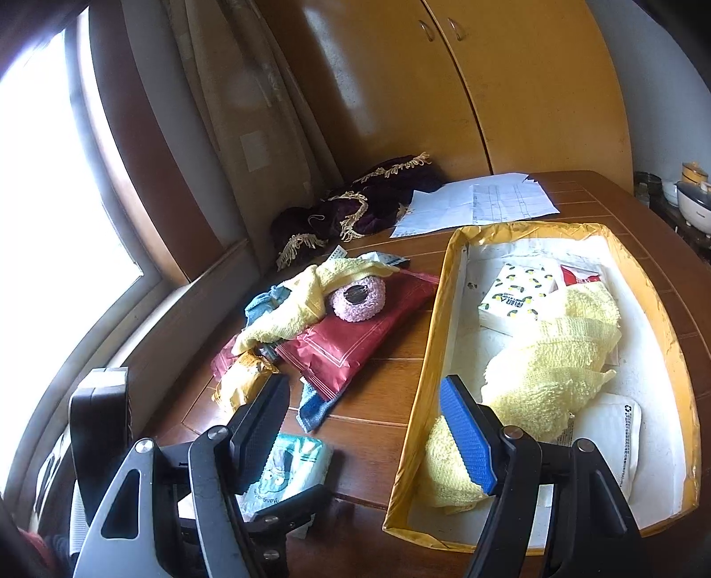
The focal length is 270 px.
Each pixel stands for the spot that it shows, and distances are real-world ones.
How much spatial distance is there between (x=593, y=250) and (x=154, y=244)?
66.1 cm

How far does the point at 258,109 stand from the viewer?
0.457 meters

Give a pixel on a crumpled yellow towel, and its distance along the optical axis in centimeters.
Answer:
[547, 369], 11.5 centimeters

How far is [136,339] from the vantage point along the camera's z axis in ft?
1.077

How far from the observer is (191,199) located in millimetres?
416

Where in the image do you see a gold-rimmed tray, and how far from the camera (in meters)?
[449, 284], 0.227 meters

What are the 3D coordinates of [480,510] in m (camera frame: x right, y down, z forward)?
(0.068, 0.119, 0.115)

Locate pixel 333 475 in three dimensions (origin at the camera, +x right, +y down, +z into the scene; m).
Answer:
(-0.022, 0.124, 0.172)

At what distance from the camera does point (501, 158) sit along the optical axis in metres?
0.531

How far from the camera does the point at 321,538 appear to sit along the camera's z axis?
0.436 ft

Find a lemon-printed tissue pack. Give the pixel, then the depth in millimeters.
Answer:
(516, 302), 200 millimeters

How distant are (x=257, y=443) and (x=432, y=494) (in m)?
0.102

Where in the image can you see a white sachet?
[609, 427]

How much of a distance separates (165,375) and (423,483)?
42.4 cm

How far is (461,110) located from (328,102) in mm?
344

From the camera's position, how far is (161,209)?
362 mm

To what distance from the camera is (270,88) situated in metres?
0.475

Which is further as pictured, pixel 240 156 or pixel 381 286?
pixel 240 156

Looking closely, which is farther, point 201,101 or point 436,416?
point 201,101

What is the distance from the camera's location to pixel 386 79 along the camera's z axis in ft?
1.634

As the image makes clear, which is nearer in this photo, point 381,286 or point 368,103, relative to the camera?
point 381,286
